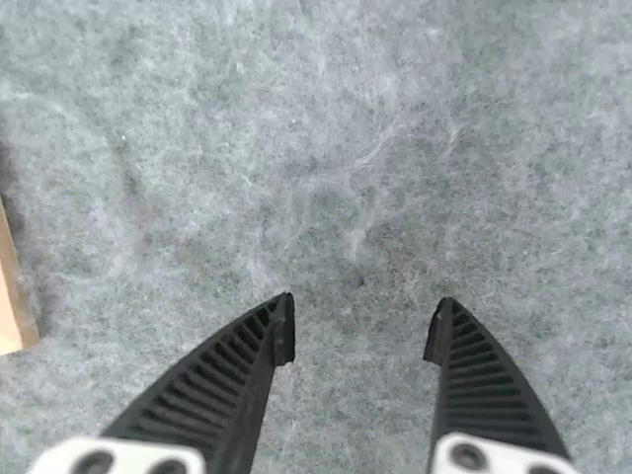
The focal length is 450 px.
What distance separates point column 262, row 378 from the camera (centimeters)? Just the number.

10

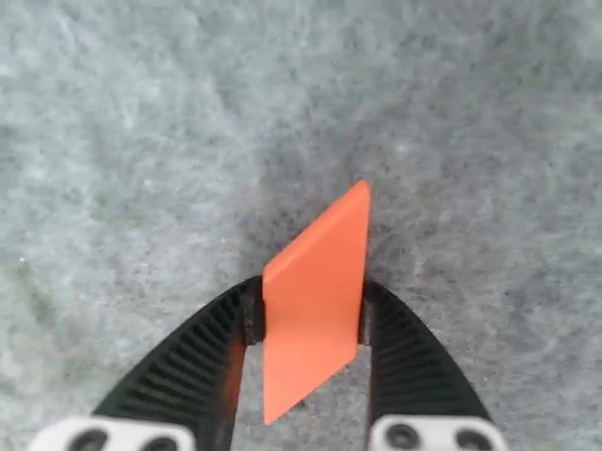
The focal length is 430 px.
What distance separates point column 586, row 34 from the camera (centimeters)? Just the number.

10

